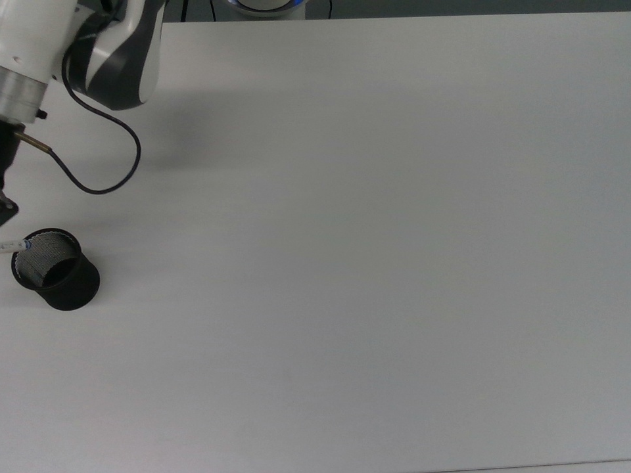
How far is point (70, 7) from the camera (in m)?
0.617
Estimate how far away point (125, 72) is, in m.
0.675
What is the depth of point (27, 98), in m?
0.615
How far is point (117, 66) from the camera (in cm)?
67.4
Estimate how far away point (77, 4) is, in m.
0.682
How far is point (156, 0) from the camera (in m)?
0.679
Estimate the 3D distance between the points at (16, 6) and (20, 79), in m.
0.071
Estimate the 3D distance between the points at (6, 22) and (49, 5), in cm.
4.5
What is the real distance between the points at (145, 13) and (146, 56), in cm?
4.7
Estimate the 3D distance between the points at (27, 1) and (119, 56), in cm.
11.3
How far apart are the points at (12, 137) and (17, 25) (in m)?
0.116
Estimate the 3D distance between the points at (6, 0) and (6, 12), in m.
0.011
